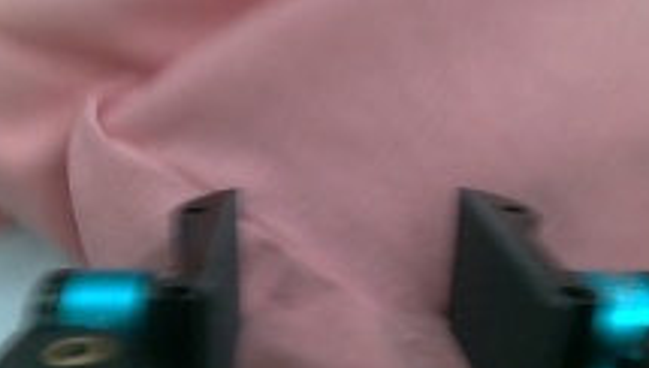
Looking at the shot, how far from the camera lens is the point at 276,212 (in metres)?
0.126

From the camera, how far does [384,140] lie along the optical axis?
0.131 m

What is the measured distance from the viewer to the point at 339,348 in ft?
0.337

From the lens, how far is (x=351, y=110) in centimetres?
13.3

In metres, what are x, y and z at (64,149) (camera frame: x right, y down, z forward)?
(-0.051, -0.007, 0.127)

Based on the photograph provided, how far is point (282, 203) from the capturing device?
0.417 ft

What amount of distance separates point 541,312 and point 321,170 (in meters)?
0.058

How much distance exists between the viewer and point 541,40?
0.472 feet

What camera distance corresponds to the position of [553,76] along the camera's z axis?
0.139m

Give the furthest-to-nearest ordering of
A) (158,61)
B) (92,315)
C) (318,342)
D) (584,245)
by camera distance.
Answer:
(158,61), (584,245), (318,342), (92,315)

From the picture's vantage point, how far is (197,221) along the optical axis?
0.095m

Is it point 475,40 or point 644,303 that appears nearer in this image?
point 644,303

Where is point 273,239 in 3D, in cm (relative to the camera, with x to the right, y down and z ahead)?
(-1.0, 1.0, 11.9)

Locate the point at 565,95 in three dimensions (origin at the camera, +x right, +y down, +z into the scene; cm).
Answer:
(4.8, -1.8, 13.6)

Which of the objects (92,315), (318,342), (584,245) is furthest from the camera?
(584,245)

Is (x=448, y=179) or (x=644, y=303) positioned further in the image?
(x=448, y=179)

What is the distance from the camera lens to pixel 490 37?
5.61 inches

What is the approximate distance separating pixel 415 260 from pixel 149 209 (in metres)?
0.050

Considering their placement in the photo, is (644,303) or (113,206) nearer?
(644,303)

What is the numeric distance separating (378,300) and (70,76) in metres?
0.084

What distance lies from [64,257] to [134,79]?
0.048 metres

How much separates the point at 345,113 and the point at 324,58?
0.013 metres

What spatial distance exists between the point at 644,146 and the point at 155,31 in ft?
0.352
